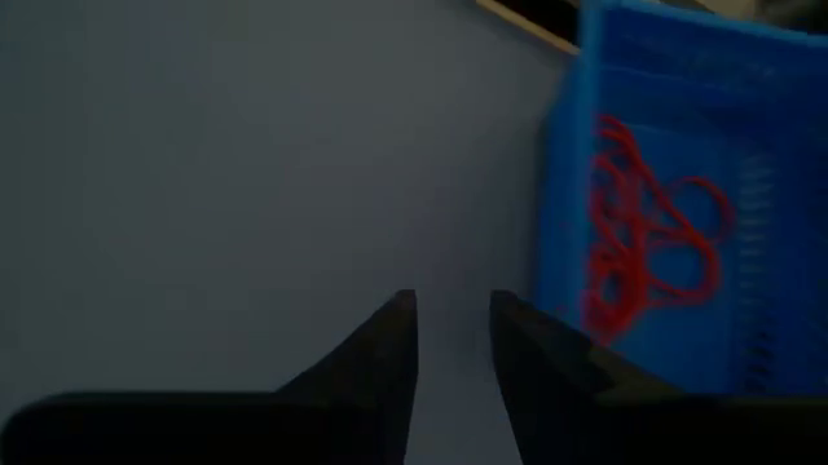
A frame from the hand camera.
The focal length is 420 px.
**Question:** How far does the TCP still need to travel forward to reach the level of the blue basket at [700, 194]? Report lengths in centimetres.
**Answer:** 9.1 cm.

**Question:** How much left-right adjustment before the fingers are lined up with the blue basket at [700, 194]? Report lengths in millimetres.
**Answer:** Right by 119 mm.

